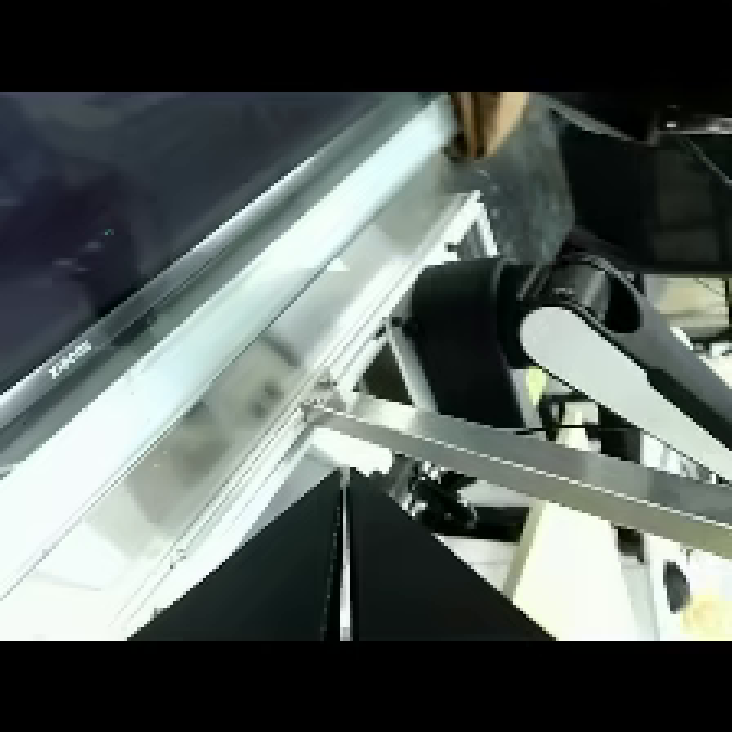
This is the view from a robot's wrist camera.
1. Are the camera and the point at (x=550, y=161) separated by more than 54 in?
no
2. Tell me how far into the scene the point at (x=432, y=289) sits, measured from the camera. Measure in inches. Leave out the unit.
25
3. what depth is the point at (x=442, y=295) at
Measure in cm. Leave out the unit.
61
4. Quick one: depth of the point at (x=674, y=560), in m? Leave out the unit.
1.56
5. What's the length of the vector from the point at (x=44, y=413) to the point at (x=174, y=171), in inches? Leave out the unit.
7
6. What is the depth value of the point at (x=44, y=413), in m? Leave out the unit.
0.36
